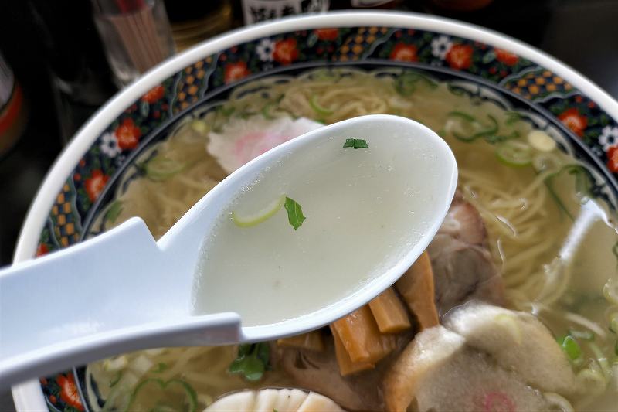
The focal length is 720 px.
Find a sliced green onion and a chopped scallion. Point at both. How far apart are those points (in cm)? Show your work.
Sliced green onion: at (578, 185), depth ≈ 23.9 cm
Chopped scallion: at (471, 127), depth ≈ 25.7 cm
Gap across the image ≈ 3.8 cm
Depth gap = 25.7 - 23.9 = 1.8 cm
Total distance = √(gap across the image² + depth gap²) = √(3.8² + 1.8²) = 4.2 cm
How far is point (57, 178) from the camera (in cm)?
21.8
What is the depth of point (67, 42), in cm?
27.1
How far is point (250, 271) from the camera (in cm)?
19.6
